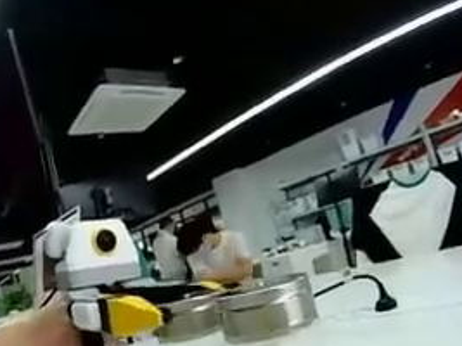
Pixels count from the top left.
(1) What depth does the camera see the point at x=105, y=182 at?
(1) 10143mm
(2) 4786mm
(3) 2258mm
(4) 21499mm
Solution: (3)
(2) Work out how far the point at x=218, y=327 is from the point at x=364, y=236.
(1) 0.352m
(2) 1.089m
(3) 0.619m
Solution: (2)
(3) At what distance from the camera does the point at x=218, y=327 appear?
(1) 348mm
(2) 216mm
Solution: (2)
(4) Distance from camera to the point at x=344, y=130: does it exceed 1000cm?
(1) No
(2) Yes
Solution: (1)
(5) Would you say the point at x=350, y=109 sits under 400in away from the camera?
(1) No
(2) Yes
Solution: (2)
